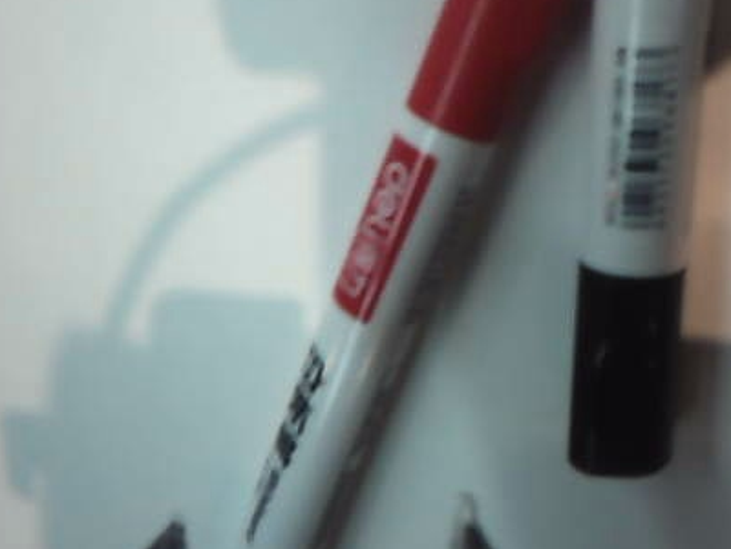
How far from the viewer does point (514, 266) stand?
0.132m

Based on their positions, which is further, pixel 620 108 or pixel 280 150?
pixel 280 150

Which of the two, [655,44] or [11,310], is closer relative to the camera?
[655,44]

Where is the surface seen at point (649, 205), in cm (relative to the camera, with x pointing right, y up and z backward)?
(3.8, 0.9, -10.9)

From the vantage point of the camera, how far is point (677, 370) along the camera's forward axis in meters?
0.119

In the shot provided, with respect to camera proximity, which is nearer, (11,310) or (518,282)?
(518,282)

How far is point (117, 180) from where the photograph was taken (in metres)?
0.152

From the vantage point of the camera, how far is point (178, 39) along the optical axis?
13.9 centimetres

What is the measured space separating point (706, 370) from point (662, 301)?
20 mm

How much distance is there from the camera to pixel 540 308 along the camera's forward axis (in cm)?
13.3

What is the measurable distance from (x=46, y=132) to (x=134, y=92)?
2.1 centimetres

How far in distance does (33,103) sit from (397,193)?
0.247 feet

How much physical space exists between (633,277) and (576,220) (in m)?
0.017

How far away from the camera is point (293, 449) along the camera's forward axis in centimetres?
14.1

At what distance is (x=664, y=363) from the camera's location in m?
0.117

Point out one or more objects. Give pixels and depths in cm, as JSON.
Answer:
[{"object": "black marker", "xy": [633, 149], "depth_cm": 10.7}, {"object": "red marker", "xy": [404, 242], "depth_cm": 12.1}]

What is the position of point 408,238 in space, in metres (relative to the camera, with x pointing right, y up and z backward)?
(0.006, 0.005, -0.121)

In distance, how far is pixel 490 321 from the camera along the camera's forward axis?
13.7 cm
